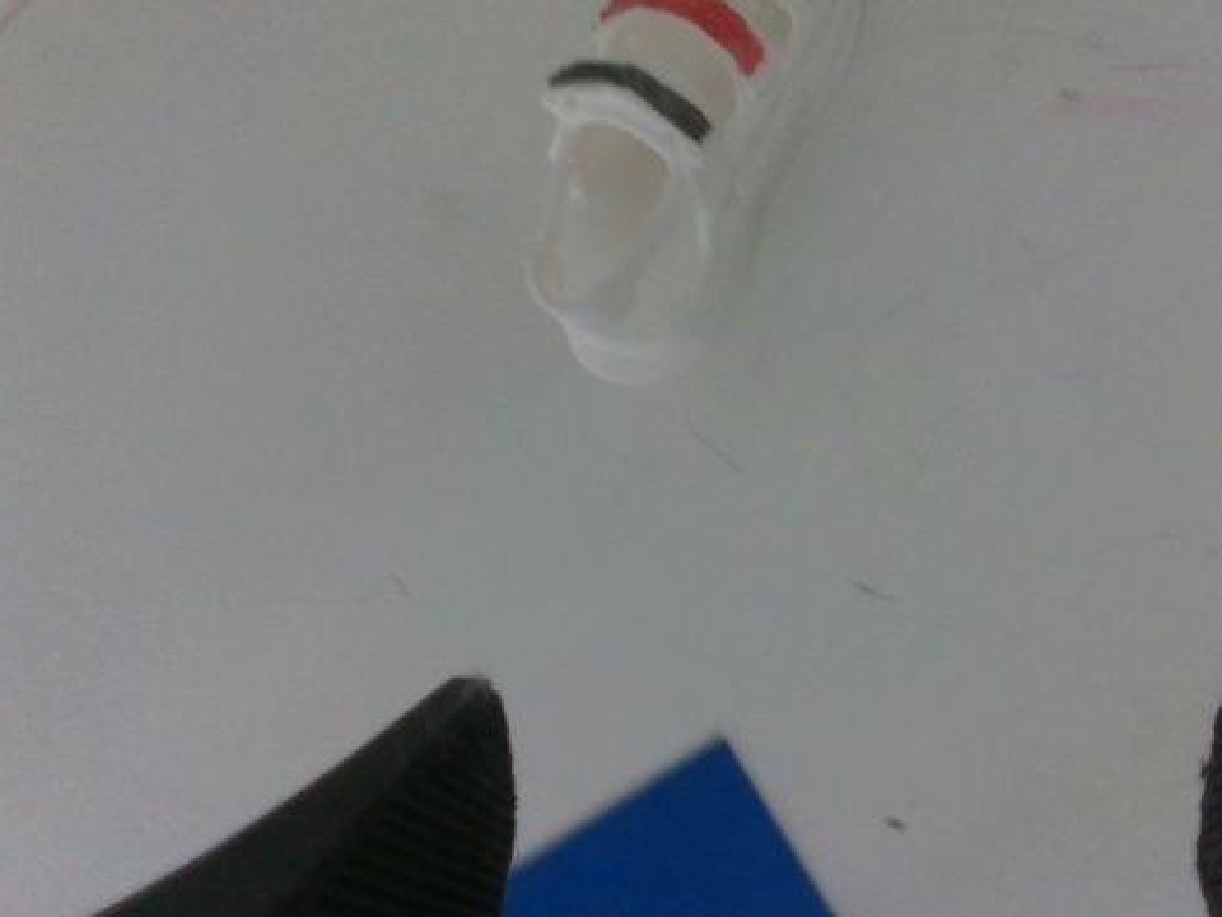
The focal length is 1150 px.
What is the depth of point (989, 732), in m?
0.28
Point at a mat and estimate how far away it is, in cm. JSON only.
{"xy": [678, 854], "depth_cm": 30.6}
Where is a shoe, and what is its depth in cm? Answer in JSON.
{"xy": [668, 154], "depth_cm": 26.0}
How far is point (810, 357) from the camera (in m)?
0.29
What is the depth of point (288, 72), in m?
0.34
